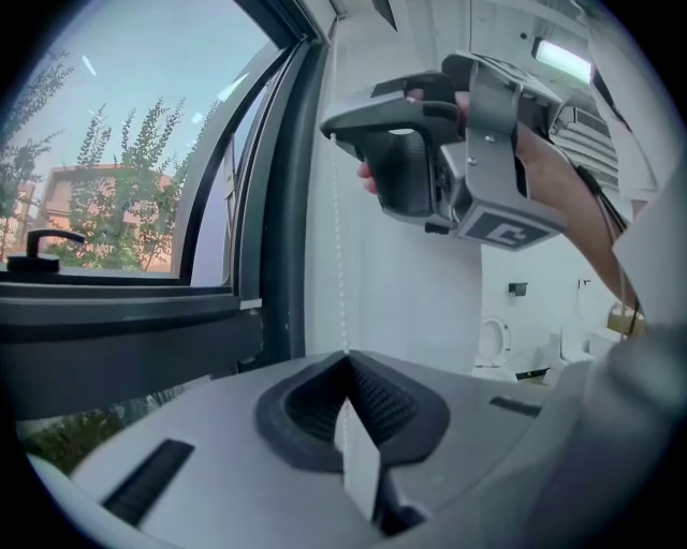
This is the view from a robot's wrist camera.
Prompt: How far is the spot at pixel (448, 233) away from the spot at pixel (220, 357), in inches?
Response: 10.7 in

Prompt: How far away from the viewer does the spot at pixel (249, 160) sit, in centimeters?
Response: 18.4 cm

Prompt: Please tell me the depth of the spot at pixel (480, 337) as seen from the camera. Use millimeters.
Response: 147 mm

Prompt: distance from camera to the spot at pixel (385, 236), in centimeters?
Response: 19.2 cm

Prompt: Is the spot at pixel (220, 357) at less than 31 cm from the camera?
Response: yes

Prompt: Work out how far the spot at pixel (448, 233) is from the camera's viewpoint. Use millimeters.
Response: 121 mm

